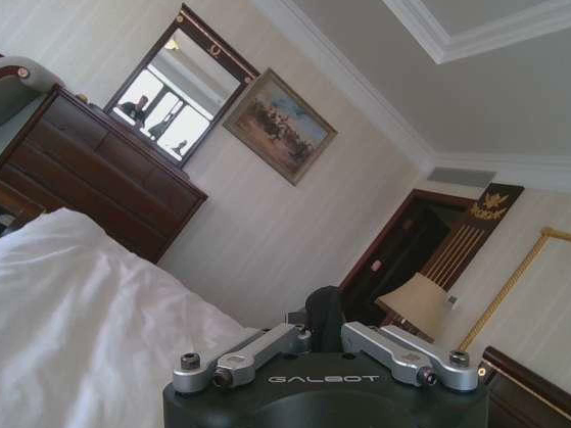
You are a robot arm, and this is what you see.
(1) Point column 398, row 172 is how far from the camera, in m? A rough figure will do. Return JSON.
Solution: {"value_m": 3.80}
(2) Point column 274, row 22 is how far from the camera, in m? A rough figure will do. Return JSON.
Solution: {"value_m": 3.25}
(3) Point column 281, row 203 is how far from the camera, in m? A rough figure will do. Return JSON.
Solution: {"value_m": 3.52}
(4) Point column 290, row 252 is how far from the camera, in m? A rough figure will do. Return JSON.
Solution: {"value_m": 3.62}
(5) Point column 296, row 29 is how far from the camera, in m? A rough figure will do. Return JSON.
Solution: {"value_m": 3.31}
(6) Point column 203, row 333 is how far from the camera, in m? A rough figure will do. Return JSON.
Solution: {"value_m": 1.15}
